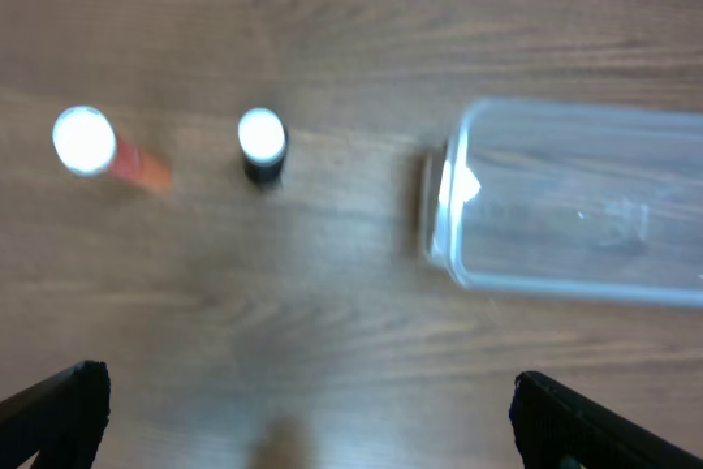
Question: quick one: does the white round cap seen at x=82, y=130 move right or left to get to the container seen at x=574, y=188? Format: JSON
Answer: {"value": "right"}

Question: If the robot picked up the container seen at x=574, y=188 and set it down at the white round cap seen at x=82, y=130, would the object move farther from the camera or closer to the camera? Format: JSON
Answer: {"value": "closer"}

